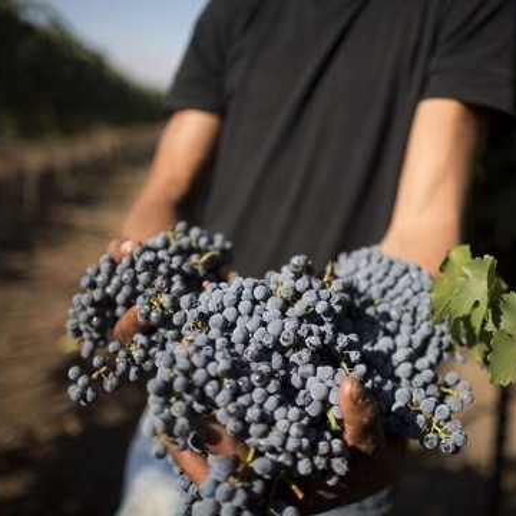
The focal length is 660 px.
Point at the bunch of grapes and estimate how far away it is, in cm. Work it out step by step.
Location: (142, 291)
Endpoints: (69, 394), (202, 230)
Apparent size = √((202 − 69)² + (394 − 230)²) = 211 px
Physical size ≈ 17.4 cm
Depth = focal length × physical size ÷ apparent size = 660 × 17.4 ÷ 211 = 54.4 cm
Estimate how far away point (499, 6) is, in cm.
64.4
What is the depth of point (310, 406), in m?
0.44
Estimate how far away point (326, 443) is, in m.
0.44
